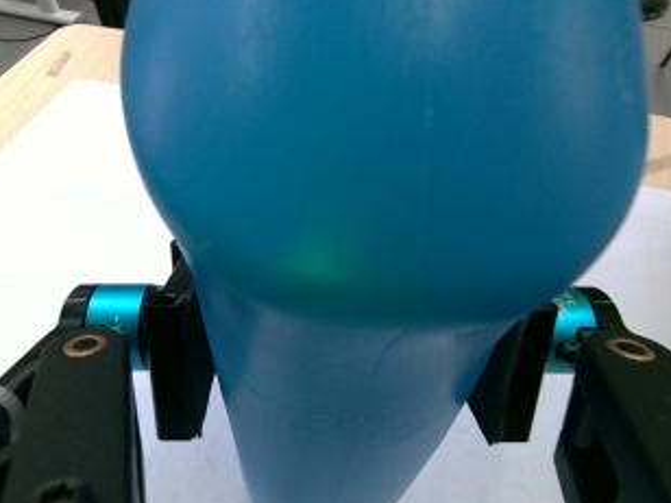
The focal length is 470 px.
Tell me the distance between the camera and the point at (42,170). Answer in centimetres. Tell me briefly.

Approximately 31.0 centimeters.

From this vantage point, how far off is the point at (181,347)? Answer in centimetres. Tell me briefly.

Approximately 8.4 centimeters.

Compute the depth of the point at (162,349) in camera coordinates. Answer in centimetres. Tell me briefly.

Roughly 8.3 centimeters from the viewpoint.

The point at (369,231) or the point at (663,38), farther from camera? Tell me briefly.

Farther: the point at (663,38)

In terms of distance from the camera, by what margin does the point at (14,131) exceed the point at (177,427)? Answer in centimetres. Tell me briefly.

26.2 centimeters, approximately.

